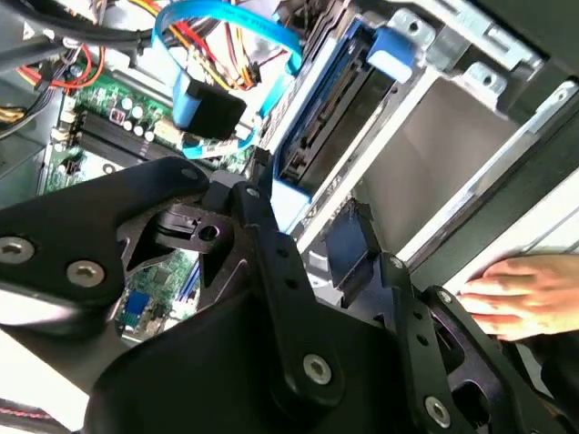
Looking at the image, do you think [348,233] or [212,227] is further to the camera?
[348,233]

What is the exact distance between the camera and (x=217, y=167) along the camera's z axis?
0.32 meters

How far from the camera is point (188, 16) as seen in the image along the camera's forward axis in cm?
14.2

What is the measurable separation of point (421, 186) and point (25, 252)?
0.695 ft

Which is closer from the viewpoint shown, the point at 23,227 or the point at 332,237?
the point at 23,227

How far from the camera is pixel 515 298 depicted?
370mm

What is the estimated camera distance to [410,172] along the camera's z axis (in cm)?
24.9

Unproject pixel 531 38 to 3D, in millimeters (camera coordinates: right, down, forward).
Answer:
(78, -58, 115)

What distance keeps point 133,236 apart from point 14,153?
30.2 centimetres

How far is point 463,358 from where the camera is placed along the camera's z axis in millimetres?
100

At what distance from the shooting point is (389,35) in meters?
0.13

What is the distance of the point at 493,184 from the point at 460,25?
0.07 metres

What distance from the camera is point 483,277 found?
40.0 centimetres

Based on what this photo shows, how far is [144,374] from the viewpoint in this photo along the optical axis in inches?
2.20

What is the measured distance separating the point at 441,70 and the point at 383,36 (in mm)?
28

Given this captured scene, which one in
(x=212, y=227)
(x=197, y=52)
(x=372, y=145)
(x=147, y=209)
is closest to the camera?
(x=147, y=209)

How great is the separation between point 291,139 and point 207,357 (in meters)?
0.12

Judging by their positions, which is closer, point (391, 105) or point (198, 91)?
point (198, 91)

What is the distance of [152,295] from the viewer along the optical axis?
42.0cm

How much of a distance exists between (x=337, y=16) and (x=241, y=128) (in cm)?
14.9

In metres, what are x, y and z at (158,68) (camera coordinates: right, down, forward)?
(-0.104, -0.118, 0.284)

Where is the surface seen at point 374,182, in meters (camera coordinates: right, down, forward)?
(0.070, -0.028, 0.295)

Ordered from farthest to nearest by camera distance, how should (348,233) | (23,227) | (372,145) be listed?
1. (372,145)
2. (348,233)
3. (23,227)
